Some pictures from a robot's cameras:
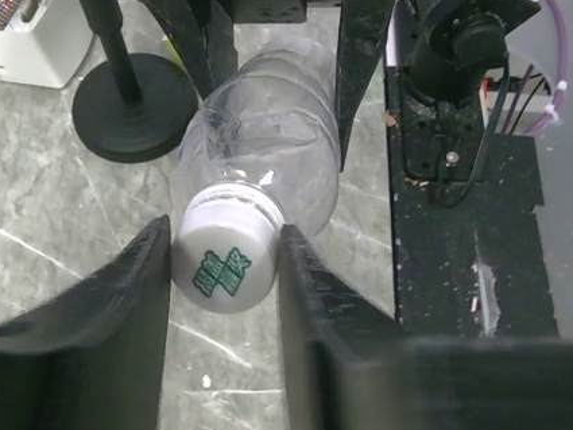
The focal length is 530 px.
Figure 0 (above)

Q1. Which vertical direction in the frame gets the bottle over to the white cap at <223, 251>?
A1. down

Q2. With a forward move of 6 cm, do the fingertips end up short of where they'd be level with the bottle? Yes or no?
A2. no

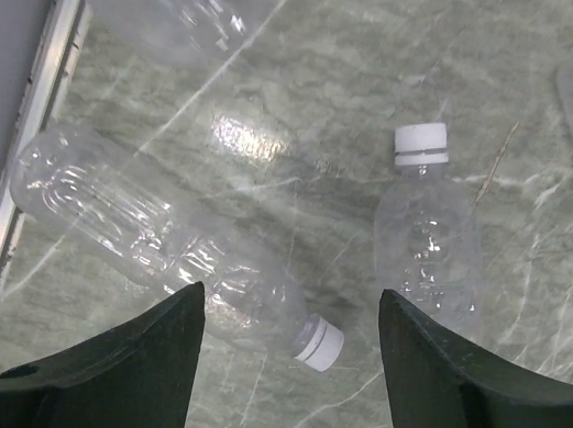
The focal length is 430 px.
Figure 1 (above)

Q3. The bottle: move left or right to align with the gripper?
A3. right

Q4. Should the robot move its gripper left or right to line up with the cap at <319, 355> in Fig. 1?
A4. right

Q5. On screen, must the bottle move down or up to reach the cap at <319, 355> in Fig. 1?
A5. down

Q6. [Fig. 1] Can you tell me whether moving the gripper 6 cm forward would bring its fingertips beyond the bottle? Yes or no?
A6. no

